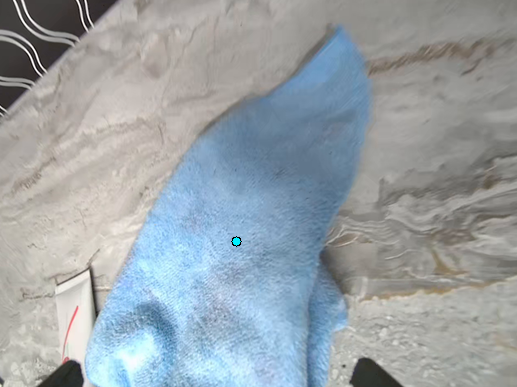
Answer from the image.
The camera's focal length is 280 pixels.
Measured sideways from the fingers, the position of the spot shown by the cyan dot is 0.007 m right.
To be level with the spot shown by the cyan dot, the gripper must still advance 0.093 m.
